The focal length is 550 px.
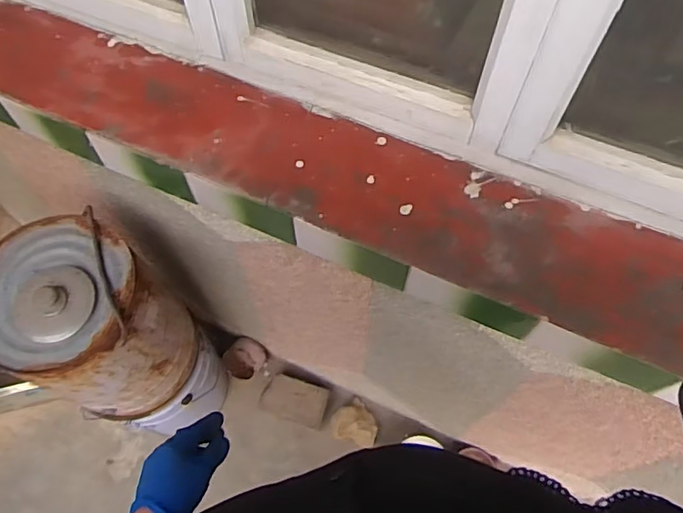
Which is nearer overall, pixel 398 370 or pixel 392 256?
pixel 392 256

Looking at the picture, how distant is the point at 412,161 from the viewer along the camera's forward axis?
0.72m

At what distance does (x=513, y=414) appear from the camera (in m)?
1.15

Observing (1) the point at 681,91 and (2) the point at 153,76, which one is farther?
(1) the point at 681,91

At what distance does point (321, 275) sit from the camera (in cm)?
96.6

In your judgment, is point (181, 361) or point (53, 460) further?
point (53, 460)

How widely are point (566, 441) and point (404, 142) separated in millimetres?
695

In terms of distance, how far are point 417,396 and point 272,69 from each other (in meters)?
0.88

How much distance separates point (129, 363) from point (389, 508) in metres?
0.82

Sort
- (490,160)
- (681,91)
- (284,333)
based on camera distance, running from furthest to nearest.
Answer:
1. (284,333)
2. (681,91)
3. (490,160)

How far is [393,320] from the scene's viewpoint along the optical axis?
0.98 meters

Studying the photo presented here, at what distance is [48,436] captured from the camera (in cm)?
173.7

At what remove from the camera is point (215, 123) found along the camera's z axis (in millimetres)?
760

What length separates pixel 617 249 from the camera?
653 mm

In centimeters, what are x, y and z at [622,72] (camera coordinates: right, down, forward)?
(70.3, -46.1, 138.4)

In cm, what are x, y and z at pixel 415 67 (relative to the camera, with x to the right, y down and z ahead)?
(9.9, -25.4, 74.6)

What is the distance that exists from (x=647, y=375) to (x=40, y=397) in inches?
63.53

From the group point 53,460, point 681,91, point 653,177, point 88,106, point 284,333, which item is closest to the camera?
point 653,177

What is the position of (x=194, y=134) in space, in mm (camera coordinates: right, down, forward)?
(-201, -167, 757)

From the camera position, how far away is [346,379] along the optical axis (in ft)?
5.05

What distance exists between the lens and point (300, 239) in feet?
2.37

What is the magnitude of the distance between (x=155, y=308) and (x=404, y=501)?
2.701 feet

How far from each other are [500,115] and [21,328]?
0.81 metres
